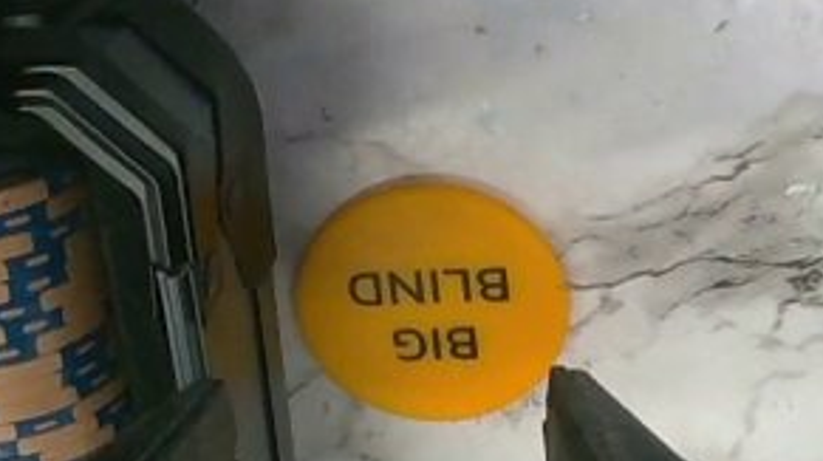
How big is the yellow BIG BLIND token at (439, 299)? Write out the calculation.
Actual size ≈ 4.8 cm
Edge pixels: (298, 299), (569, 299)
Size in pixels = 569 - 298 = 271 px
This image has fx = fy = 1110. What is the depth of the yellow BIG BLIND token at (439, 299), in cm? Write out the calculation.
Depth = focal length · actual size / size in pixels = 1110 · 4.8 / 271 = 19.7 cm
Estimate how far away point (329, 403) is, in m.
0.216
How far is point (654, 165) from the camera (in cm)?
18.3
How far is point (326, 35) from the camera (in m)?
0.177
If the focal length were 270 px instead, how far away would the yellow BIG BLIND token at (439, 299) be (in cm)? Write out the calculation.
Depth = focal length · actual size / size in pixels = 270 · 4.8 / 271 = 4.8 cm
